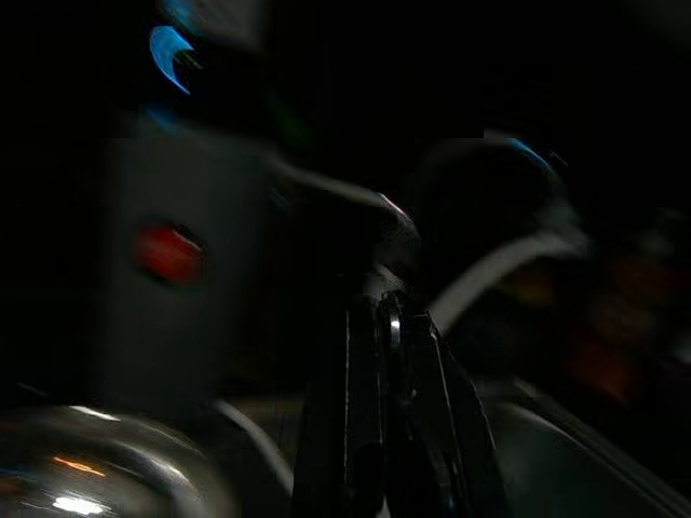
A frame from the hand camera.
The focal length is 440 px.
How much distance separates the camera from the spot at <348, 318> in centimetres? 8.8
distance from camera to the spot at <497, 477> in centimetres? 6.3
What is the distance between the camera and the spot at <403, 348> in centimetres? 8.1
Range to the spot at <380, 437> in centimetres? 6.8
How far away does the spot at <544, 420> sit from the point where this was shot in centimetres? 57.5
From where the camera stands, is the spot at <355, 449> or the spot at <203, 222> closer? spot at <355, 449>
